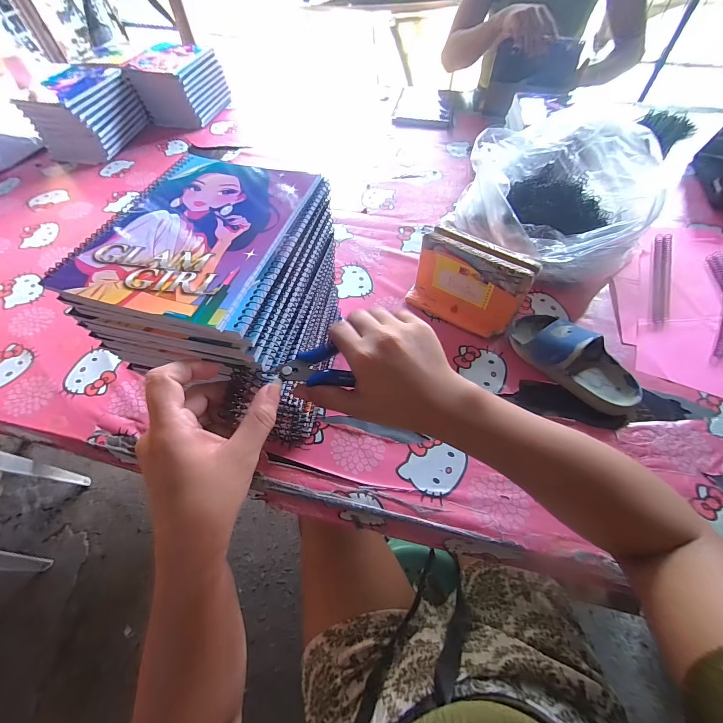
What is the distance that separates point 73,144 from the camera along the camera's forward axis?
2.588 ft

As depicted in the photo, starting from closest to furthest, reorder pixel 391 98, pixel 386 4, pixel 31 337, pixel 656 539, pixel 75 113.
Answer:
1. pixel 656 539
2. pixel 31 337
3. pixel 75 113
4. pixel 391 98
5. pixel 386 4

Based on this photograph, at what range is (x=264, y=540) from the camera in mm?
1118

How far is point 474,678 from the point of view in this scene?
1.126 feet

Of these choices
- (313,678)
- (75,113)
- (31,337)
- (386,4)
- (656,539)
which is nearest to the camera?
(656,539)

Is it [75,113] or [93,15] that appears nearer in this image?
[75,113]

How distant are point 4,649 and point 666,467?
1762 millimetres

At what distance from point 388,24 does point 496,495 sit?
1.841 meters

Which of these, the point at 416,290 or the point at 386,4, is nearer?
the point at 416,290

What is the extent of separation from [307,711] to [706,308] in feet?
2.701

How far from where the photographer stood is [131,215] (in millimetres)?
285

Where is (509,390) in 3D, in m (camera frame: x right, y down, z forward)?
(0.203, 0.040, 0.453)

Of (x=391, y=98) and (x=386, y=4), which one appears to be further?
(x=386, y=4)

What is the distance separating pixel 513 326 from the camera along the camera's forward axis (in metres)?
0.494

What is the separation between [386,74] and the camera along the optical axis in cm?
146.7

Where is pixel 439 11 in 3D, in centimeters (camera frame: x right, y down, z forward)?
(29.7, -133.6, 125.4)

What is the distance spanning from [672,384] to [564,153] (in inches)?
17.24

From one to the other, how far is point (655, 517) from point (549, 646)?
0.944 ft

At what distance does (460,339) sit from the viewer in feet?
1.655

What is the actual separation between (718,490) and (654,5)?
180.1 centimetres

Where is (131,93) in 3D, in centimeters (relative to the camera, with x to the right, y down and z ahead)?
(-58.5, -68.3, 83.8)

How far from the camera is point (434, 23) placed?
4.203ft

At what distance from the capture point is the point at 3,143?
78.2cm
